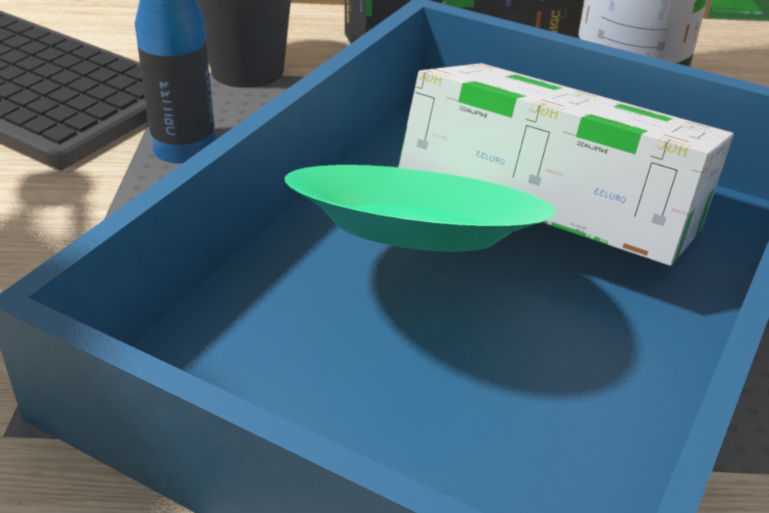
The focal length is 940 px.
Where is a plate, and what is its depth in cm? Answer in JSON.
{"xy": [420, 203], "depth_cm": 53.3}
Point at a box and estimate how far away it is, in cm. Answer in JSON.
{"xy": [570, 155], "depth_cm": 52.0}
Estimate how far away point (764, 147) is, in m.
0.604
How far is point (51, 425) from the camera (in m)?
0.445
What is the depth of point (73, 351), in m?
0.396
